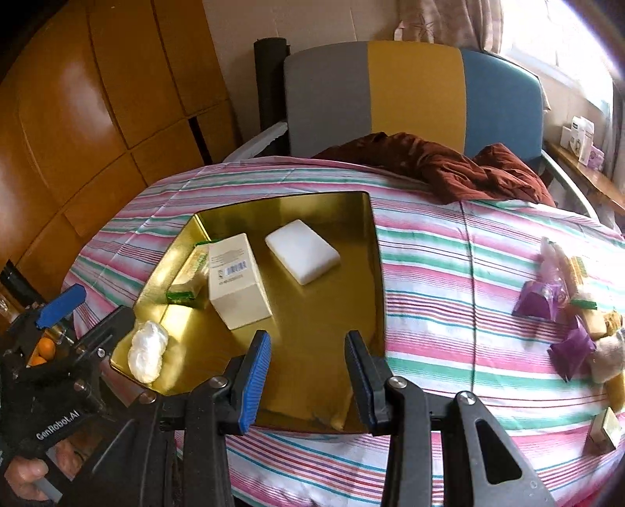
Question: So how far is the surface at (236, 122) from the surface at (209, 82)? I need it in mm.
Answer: 284 millimetres

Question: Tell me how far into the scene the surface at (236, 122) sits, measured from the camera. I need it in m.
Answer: 1.065 metres

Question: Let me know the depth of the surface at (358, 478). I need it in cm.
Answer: 13.8 centimetres

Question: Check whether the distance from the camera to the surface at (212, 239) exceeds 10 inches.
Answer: yes

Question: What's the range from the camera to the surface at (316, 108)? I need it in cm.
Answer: 91.8 centimetres

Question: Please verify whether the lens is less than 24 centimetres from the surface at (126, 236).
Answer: no

